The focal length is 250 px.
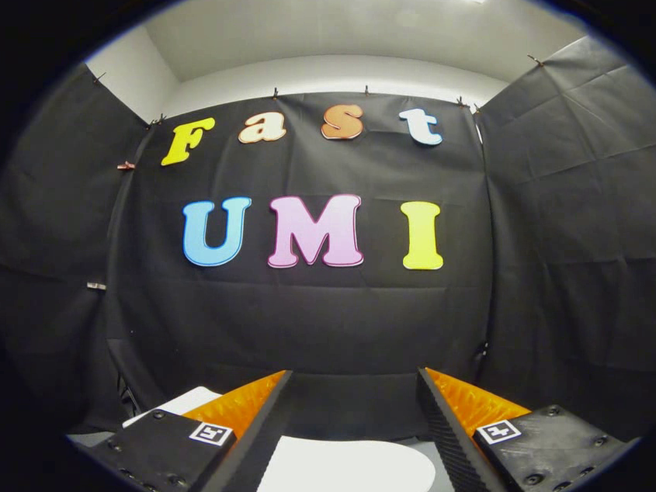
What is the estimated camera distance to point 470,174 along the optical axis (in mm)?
1002

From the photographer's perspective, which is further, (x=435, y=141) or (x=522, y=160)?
(x=435, y=141)

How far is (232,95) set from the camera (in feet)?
3.910

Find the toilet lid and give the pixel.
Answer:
[341, 472]

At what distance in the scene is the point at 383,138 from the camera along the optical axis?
107.2 centimetres

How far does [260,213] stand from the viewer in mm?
1008

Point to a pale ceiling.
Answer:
[323, 32]

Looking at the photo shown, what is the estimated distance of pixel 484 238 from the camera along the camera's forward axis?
93.0 centimetres

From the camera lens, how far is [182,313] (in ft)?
3.032

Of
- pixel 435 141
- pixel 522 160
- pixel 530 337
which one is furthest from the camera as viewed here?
pixel 435 141

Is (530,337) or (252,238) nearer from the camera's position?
(530,337)

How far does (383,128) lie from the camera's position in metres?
1.085

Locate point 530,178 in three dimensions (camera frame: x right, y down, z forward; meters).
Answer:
(0.770, -0.328, 0.698)

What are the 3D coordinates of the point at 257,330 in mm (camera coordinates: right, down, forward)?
(-290, 376, 916)

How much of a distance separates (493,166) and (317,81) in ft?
3.733

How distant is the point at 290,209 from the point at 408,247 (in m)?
0.504

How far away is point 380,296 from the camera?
36.02 inches

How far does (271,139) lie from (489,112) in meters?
1.111

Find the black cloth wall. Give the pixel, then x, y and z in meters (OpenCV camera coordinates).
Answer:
[323,325], at (-0.023, 0.345, 0.908)

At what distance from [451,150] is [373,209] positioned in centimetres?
56.1
